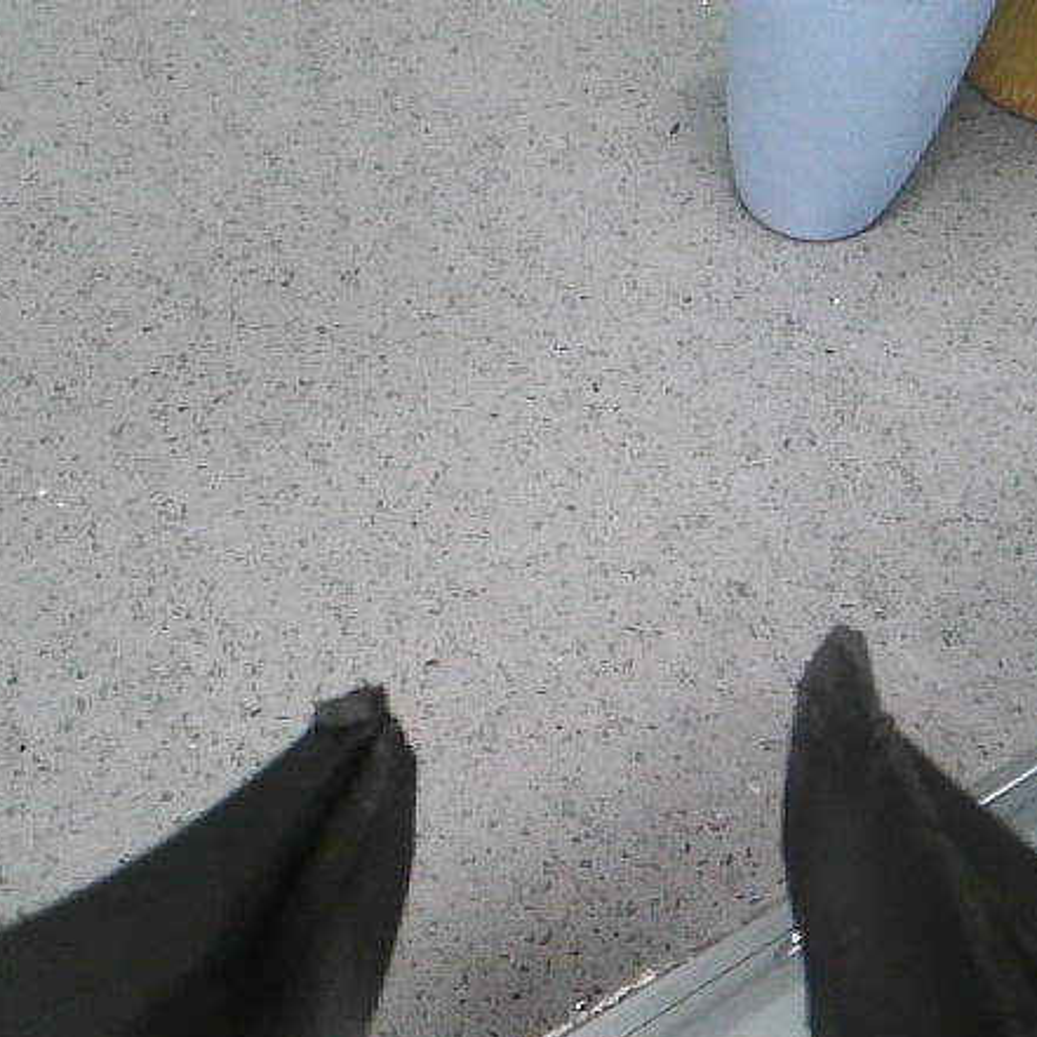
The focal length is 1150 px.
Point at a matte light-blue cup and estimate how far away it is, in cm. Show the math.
Location: (838, 83)
Edge pixels: (727, 119), (939, 119)
Apparent size = 939 − 727 = 212 px
Actual size ≈ 6.5 cm
Depth = focal length × actual size ÷ apparent size = 1150 × 6.5 ÷ 212 = 35.3 cm
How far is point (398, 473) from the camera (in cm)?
34.4
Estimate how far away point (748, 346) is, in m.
0.372
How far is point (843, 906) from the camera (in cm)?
10.5
